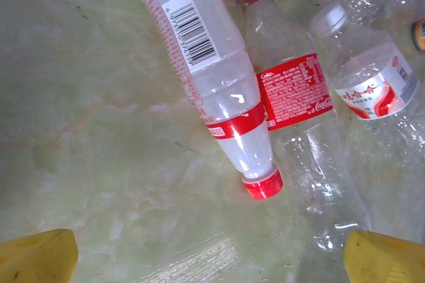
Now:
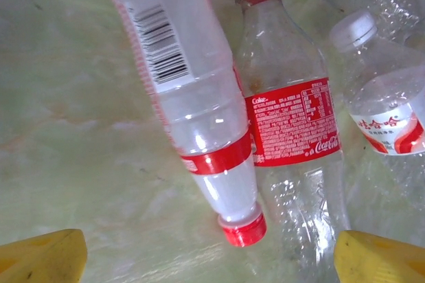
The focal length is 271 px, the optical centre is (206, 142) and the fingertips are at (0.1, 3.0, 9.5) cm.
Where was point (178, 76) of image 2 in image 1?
[208, 57]
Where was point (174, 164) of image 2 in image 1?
[201, 137]
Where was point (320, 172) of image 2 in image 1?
[321, 127]
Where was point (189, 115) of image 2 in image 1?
[216, 88]
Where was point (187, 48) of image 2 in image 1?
[213, 35]
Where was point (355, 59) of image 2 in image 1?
[333, 43]
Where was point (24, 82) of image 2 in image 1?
[79, 76]
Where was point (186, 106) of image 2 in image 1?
[214, 82]
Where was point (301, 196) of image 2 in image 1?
[308, 148]
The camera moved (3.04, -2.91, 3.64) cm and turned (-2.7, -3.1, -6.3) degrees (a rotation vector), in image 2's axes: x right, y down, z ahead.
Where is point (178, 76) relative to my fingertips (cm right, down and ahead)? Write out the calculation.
In image 1: (208, 57)
Lens distortion: small
Without the rotation = (208, 57) rotated by (2.7, 3.1, 6.3) degrees = (233, 44)
Parallax in x = 233 - 178 = 55 px
Pixels from centre = 233 - 206 = 27 px
Depth = (focal length * move right - pixels from centre * move ahead) / parallax = (271 * 3.04 - 27 * 3.64) / 55 = (823.84 - 98.28) / 55 = 725.56 / 55 = 13.2 cm
Right of the camera = (x - centre x) * depth / focal length = (178 - 206) * 13.2 / 271 = -1.4 cm
Down from the camera = (y - centre y) * depth / focal length = (76 - 142) * 13.2 / 271 = -3.2 cm
From the fingertips = (right, down, depth) - fingertips = (-1.4, -3.2, 13.2) - (0.1, 3.0, 9.5) = (-1.5, -6.2, 3.7) cm
Would the fingertips close on that exact spot? no
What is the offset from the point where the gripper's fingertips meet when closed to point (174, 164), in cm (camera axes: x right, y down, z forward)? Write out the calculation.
In image 1: (201, 137)
Lens distortion: small
Without the rotation = (201, 137) rotated by (2.7, 3.1, 6.3) degrees = (217, 125)
Parallax in x = 217 - 174 = 43 px
Pixels from centre = 217 - 206 = 11 px
Depth = (focal length * move right - pixels from centre * move ahead) / parallax = (271 * 3.04 - 11 * 3.64) / 43 = (823.84 - 40.04) / 43 = 783.8 / 43 = 18.2 cm
Right of the camera = (x - centre x) * depth / focal length = (174 - 206) * 18.2 / 271 = -2.1 cm
Down from the camera = (y - centre y) * depth / focal length = (164 - 142) * 18.2 / 271 = 1.5 cm
From the fingertips = (right, down, depth) - fingertips = (-2.1, 1.5, 18.2) - (0.1, 3.0, 9.5) = (-2.2, -1.5, 8.7) cm
Would the fingertips close on that exact spot? no
